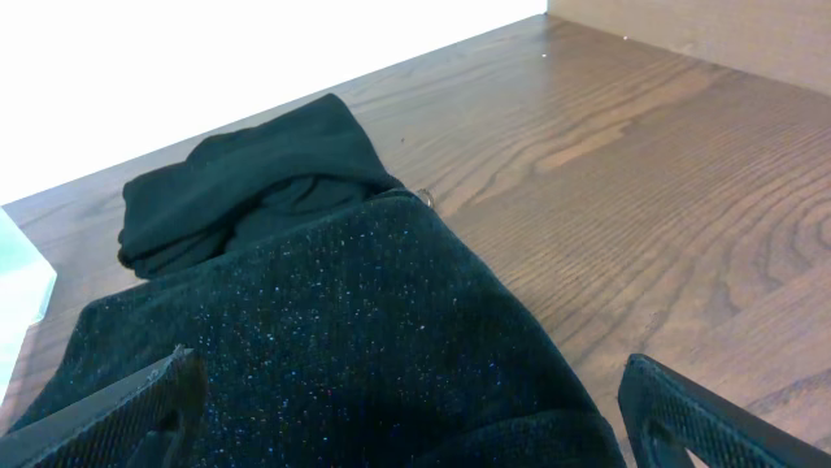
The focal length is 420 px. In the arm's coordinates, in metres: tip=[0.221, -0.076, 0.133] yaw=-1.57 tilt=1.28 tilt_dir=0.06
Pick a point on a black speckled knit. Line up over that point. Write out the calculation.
Black speckled knit: at (325, 339)
Where the gripper would land: below the picture
Offset right in the picture ≈ -0.067 m
Offset up in the picture ≈ 0.083 m
Picture right, in the arm's axes = (cos(yaw), sin(yaw)) = (cos(-1.57), sin(-1.57)) = (0.001, -1.000)
Picture up, in the arm's axes = (-sin(yaw), cos(yaw)) = (1.000, 0.001)
Move = offset right · picture right + offset up · picture up = -0.067 · (0.001, -1.000) + 0.083 · (1.000, 0.001) = (0.083, 0.067) m
New position = tip + move = (0.221, -0.076) + (0.083, 0.067) = (0.304, -0.009) m
Distance to move = √(0.083² + 0.067²) = 0.107 m
Lined up to begin with (within 0.02 m)? 0.107 ≥ 0.02, so no
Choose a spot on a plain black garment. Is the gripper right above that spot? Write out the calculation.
Plain black garment: at (247, 182)
Where the gripper would land: below the picture
Offset right in the picture ≈ -0.155 m
Offset up in the picture ≈ 0.235 m
Picture right, in the arm's axes = (cos(yaw), sin(yaw)) = (cos(-1.57), sin(-1.57)) = (0.001, -1.000)
Picture up, in the arm's axes = (-sin(yaw), cos(yaw)) = (1.000, 0.001)
Move = offset right · picture right + offset up · picture up = -0.155 · (0.001, -1.000) + 0.235 · (1.000, 0.001) = (0.235, 0.155) m
New position = tip + move = (0.221, -0.076) + (0.235, 0.155) = (0.456, 0.079) m
Distance to move = √(0.235² + 0.155²) = 0.282 m
Lined up (within 0.02 m)? 0.282 ≥ 0.02, so no
